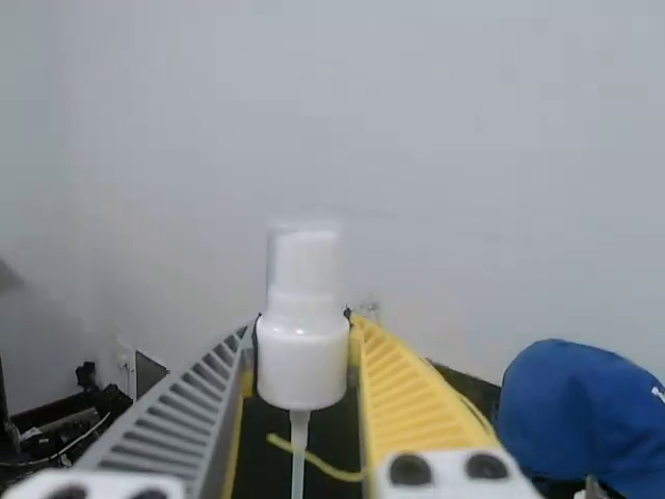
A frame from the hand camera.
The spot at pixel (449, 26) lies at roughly 55.1 cm from the camera.
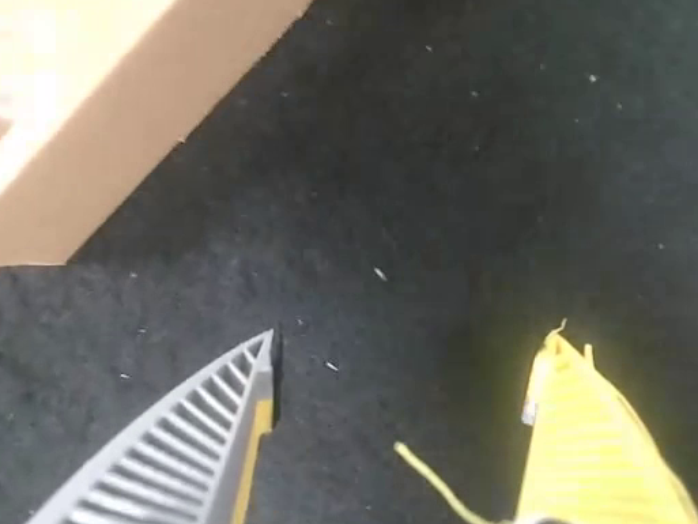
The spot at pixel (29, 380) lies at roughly 18.7 cm from the camera.
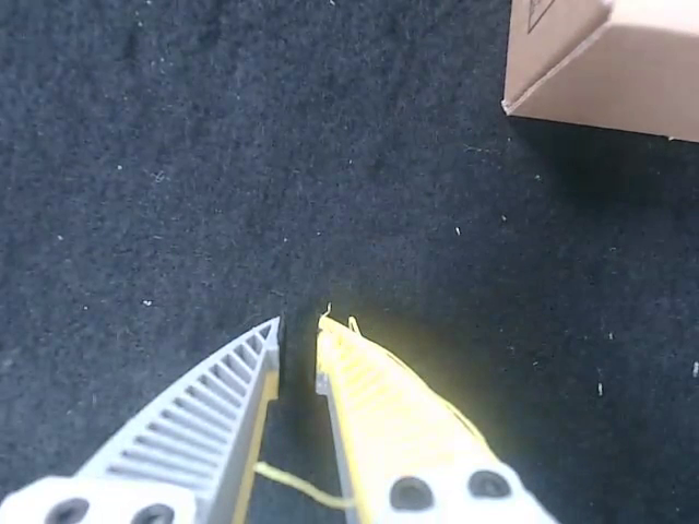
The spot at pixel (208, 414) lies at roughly 9.4 cm from the camera.
